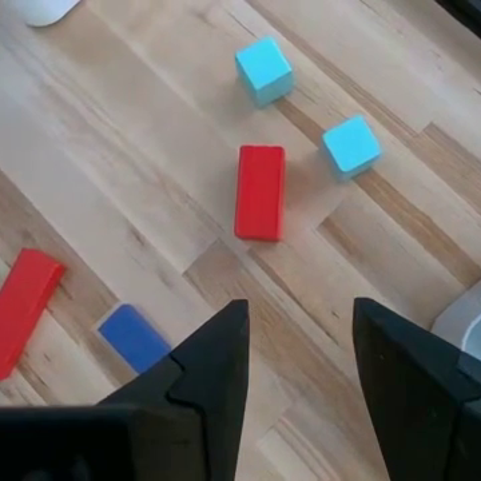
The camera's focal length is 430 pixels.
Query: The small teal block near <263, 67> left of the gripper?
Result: Yep.
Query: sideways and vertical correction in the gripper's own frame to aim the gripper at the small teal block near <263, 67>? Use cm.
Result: Left: 1.2 cm, then up: 6.4 cm.
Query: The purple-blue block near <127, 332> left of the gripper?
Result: Yep.
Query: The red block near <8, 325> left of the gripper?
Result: Yep.
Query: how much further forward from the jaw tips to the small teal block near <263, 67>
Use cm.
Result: ~22.0 cm.
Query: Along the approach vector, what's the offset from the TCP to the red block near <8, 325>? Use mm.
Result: ~162 mm.
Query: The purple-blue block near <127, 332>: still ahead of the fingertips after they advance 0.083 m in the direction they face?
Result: Yep.
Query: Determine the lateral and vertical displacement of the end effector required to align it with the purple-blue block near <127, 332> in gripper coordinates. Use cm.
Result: Left: 10.5 cm, then down: 10.6 cm.
